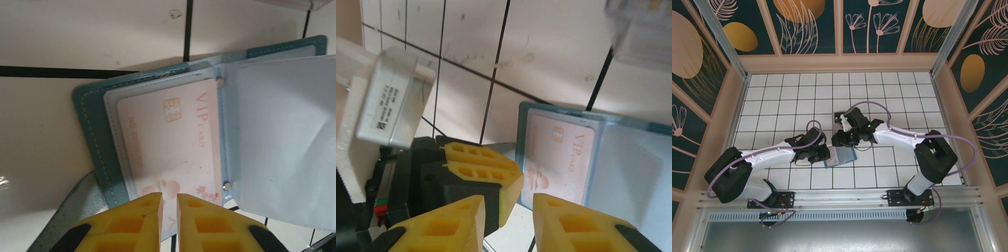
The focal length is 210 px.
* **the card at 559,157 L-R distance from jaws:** right 4.4 centimeters
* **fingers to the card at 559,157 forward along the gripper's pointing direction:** 7.5 centimeters
